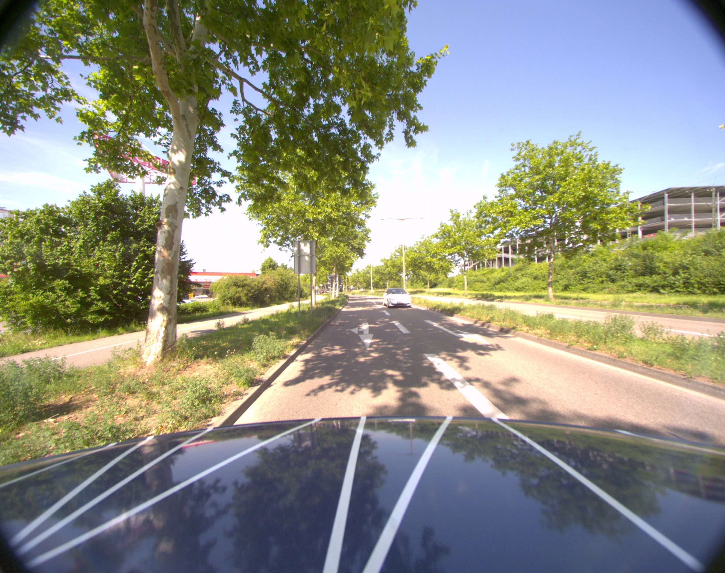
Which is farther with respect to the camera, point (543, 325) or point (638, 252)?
point (638, 252)

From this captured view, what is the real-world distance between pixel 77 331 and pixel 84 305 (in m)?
1.08

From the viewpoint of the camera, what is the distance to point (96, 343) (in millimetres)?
9016

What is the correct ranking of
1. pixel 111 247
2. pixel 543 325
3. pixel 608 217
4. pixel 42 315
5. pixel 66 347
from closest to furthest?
pixel 543 325, pixel 66 347, pixel 42 315, pixel 111 247, pixel 608 217

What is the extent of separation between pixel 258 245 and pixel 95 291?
8.63m

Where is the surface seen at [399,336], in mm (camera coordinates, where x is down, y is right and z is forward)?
(1608, 1234, 8717)

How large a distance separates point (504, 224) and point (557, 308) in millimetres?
7850

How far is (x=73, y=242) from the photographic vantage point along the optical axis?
426 inches

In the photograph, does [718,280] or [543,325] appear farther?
[718,280]

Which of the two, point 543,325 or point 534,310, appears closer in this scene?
point 543,325

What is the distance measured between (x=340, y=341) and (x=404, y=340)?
2.04 meters

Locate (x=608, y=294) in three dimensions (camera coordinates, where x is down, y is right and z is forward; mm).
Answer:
(539, 23953, 24926)

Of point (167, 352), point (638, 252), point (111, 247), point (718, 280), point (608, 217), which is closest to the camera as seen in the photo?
point (167, 352)

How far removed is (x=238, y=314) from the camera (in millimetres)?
18894

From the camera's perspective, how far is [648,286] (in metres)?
22.1

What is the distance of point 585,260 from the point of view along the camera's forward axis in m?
36.3

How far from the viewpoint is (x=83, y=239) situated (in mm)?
11141

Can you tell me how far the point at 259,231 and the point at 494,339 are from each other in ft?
51.5

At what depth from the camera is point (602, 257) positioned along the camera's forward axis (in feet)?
110

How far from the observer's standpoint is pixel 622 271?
1059 inches

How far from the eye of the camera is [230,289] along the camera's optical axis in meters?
20.8

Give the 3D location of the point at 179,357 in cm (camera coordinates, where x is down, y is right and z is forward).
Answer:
(146, -396, 548)

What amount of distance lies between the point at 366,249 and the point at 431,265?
1804 cm
